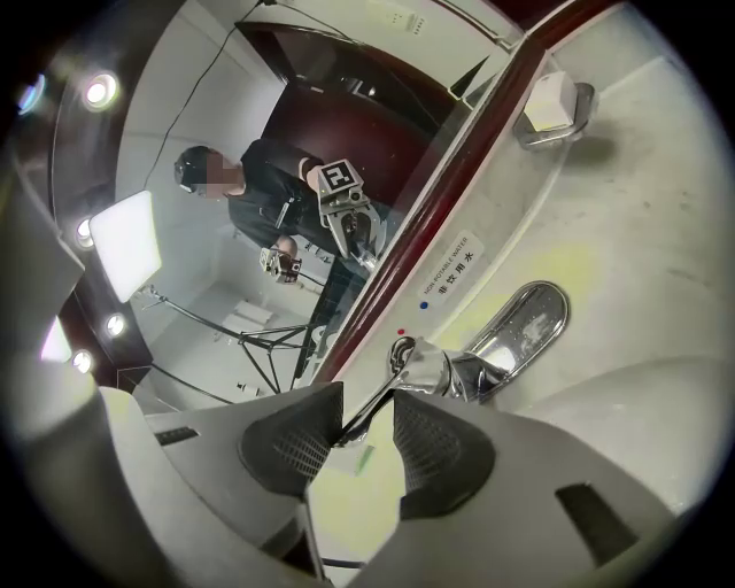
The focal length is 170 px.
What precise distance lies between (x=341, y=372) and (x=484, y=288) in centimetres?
27.3

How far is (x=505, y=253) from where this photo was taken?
0.19m

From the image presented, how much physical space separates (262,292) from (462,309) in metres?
2.05

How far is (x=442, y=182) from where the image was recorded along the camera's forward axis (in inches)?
5.95

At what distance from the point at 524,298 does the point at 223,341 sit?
67.63 inches

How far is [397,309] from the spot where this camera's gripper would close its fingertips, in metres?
0.14

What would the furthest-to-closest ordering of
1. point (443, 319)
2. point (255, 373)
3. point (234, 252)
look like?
point (234, 252) > point (255, 373) > point (443, 319)

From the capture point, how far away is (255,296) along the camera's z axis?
1654 millimetres

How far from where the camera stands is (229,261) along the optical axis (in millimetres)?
1552

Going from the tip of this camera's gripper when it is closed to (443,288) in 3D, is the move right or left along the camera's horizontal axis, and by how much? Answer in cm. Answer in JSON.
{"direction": "right", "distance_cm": 10.4}

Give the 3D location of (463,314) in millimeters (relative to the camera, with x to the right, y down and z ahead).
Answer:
(130, 22, 222)

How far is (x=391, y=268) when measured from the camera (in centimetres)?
20.0

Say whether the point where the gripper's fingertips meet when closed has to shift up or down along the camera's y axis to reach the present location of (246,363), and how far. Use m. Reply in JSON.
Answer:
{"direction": "down", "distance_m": 0.459}

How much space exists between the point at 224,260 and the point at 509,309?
7.391ft

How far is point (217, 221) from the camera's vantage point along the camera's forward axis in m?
1.34

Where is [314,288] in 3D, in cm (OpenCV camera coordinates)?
(-60.9, -10.6, 185.3)

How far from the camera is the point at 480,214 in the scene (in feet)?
0.54

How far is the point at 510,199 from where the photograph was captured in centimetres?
15.1

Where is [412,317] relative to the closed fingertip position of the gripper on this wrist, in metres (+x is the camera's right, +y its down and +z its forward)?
(0.068, -0.026, 0.134)

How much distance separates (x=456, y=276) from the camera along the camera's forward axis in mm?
207

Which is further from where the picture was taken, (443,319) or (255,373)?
(255,373)

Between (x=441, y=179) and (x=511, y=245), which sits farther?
(x=511, y=245)

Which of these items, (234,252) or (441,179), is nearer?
(441,179)

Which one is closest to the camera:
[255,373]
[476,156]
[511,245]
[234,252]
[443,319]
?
[476,156]

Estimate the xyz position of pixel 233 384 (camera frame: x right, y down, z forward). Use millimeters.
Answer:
(-979, 618, 986)

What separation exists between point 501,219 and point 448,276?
3.74 inches

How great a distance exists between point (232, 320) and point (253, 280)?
1.810 feet
